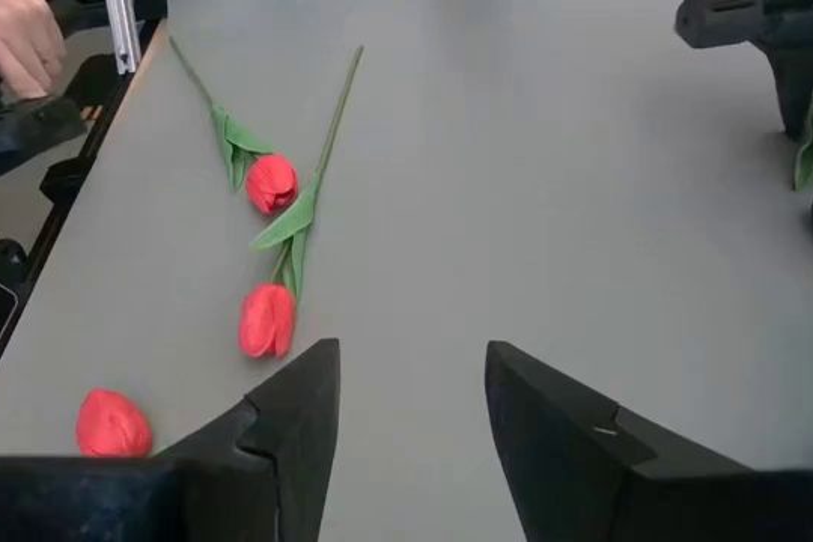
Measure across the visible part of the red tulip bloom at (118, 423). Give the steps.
Physical size ~ 3.5 cm
Edges: (77, 423), (146, 423)
Apparent size = 146 - 77 = 69 px
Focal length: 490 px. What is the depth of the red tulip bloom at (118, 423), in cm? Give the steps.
Distance from the camera = focal length * physical size / apparent size = 490 * 3.5 / 69 = 24.9 cm
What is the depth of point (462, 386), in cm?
27.0
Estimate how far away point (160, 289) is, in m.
0.336
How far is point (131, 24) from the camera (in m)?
0.514
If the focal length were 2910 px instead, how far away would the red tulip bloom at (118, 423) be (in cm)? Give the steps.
Distance from the camera = focal length * physical size / apparent size = 2910 * 3.5 / 69 = 147.6 cm
